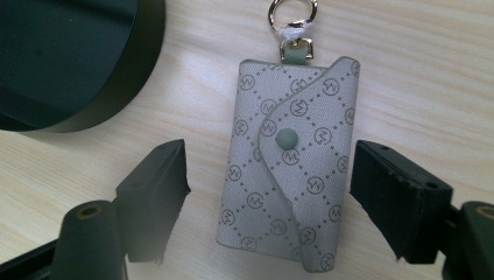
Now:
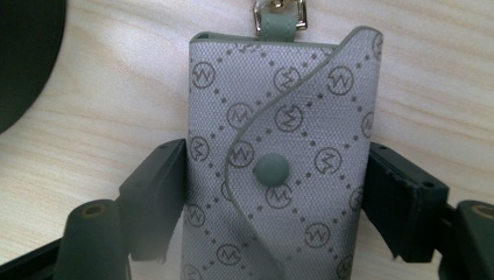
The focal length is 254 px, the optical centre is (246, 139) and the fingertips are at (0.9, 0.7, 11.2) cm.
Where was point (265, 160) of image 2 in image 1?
[283, 132]
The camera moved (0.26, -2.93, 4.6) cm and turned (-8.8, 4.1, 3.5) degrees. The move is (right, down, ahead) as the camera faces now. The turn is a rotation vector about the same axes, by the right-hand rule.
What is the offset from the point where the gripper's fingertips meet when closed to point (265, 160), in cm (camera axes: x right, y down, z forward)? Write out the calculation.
Same point in image 1: (283, 132)
Lens distortion: small
Without the rotation = (283, 132) rotated by (8.8, -4.1, -3.5) degrees = (263, 91)
Shift in y = 91 - 160 = -69 px
Pixels from centre = 91 - 139 = -48 px
Depth = (focal length · move down - pixels from centre · move ahead) / shift = (254 · (-2.93) - (-48) · 4.6) / (-69) = (-744.22 - (-220.8)) / (-69) = -523.42 / (-69) = 7.6 cm
Right of the camera = (x - centre x) · depth / focal length = (265 - 246) · 7.6 / 254 = 0.6 cm
Down from the camera = (y - centre y) · depth / focal length = (160 - 139) · 7.6 / 254 = 0.6 cm
From the fingertips = (right, down, depth) - fingertips = (0.6, 0.6, 7.6) - (0.9, 0.7, 11.2) = (-0.3, -0.1, -3.6) cm
Would closing now pinch that exact spot? maybe
